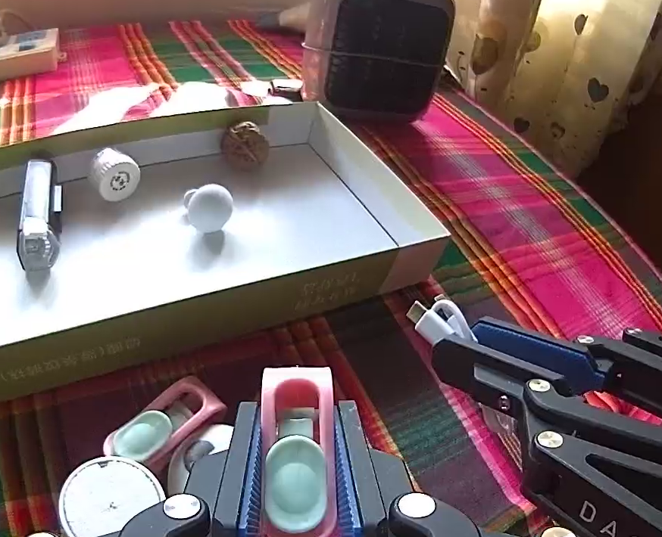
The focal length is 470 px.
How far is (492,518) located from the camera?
0.556 ft

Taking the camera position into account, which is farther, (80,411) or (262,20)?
(262,20)

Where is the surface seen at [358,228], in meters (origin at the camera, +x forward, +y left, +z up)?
(0.278, -0.017, 0.024)

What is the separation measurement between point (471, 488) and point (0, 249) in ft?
0.852

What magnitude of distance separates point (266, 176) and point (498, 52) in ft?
1.223

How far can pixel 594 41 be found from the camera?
28.21 inches

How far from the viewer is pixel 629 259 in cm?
35.1

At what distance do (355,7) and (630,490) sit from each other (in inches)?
13.11

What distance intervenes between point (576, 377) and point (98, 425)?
181 millimetres

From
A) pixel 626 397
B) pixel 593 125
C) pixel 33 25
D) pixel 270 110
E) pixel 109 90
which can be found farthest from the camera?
pixel 593 125

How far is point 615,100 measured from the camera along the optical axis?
2.551 ft

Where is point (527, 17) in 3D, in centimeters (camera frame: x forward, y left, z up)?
(47.4, -24.3, 30.8)

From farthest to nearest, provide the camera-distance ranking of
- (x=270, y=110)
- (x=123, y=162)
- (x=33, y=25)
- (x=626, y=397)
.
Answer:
(x=33, y=25)
(x=270, y=110)
(x=123, y=162)
(x=626, y=397)

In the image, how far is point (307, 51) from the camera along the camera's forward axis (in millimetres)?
339

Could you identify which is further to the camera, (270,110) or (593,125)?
(593,125)

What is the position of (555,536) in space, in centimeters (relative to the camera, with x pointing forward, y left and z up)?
(6.5, -4.0, -4.6)

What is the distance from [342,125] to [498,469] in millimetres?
223

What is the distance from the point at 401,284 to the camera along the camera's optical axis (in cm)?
24.8

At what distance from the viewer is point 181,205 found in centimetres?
25.7

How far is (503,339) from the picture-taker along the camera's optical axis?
166mm

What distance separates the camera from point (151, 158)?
27.3 cm

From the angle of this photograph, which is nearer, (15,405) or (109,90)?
(15,405)

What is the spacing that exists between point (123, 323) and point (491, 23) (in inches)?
20.36
